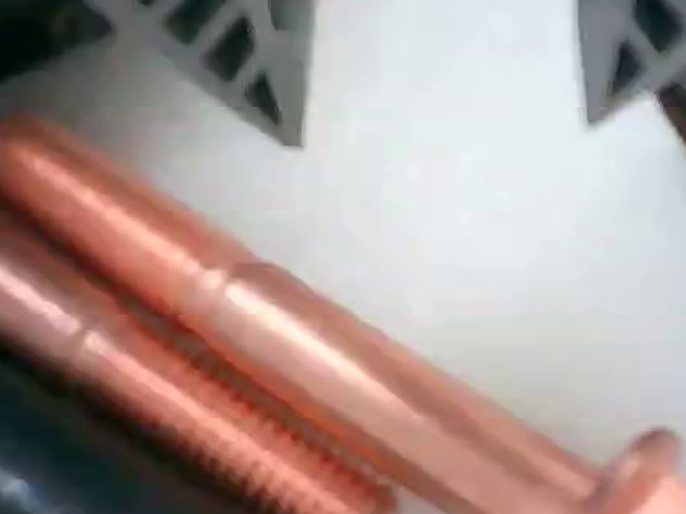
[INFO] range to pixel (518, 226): 162 mm
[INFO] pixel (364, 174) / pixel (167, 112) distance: 43 mm
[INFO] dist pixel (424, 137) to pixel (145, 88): 59 mm
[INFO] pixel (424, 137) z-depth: 156 mm
